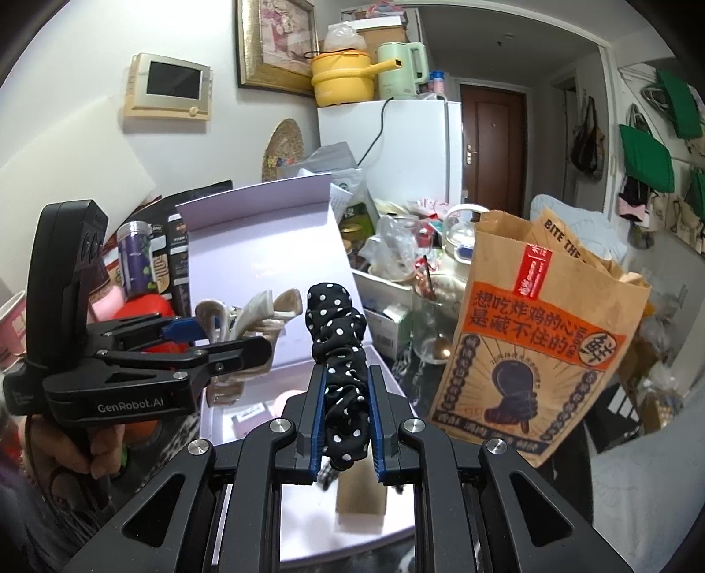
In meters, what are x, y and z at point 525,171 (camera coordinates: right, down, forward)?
(2.324, -1.695, 2.680)

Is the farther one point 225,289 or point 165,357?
point 225,289

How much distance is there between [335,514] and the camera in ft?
0.674

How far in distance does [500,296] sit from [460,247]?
8.99 inches

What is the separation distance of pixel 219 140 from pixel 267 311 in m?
0.645

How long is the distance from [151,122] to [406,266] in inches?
23.12

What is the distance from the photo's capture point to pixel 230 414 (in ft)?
1.026

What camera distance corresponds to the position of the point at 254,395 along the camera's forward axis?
0.322m

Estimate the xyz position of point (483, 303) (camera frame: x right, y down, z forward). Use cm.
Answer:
(9.9, 0.2, 18.0)

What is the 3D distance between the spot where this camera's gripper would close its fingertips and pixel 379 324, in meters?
0.252

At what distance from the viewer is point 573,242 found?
145mm

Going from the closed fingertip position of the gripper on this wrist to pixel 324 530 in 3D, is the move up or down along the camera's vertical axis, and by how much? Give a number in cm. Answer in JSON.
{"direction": "down", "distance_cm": 18.2}

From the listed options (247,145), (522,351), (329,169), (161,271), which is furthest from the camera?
(247,145)

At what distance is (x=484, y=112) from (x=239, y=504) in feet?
12.876

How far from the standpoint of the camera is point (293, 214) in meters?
0.378

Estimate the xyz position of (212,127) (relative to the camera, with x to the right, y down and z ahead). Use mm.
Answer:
(-335, -433, 512)

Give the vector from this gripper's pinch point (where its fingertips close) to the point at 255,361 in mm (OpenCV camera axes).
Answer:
(-56, 0, 25)

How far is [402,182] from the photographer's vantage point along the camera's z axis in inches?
33.79

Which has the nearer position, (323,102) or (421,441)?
(421,441)

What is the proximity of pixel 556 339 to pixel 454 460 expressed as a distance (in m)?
0.157

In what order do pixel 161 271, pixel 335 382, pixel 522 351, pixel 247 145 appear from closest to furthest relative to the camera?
pixel 335 382
pixel 522 351
pixel 161 271
pixel 247 145

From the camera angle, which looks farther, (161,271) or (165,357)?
(161,271)

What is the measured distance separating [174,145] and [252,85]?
0.315 meters

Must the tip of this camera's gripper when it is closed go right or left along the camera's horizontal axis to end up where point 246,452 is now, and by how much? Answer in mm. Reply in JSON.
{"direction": "left", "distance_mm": 29}

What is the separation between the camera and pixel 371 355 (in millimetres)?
334

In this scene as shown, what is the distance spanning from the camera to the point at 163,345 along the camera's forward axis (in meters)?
0.270

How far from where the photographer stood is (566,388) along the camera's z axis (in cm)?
16.3
